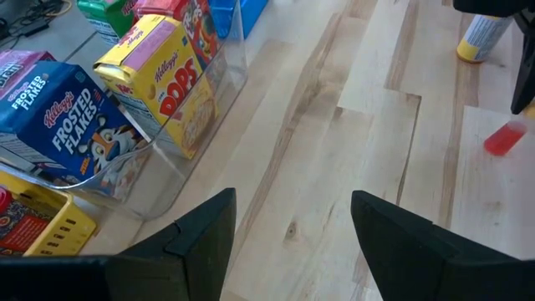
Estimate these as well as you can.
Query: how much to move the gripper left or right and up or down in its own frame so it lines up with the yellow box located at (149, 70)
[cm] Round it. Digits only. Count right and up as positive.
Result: -11, 4
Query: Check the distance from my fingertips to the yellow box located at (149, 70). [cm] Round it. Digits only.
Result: 17
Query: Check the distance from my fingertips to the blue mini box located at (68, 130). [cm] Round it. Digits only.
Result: 20
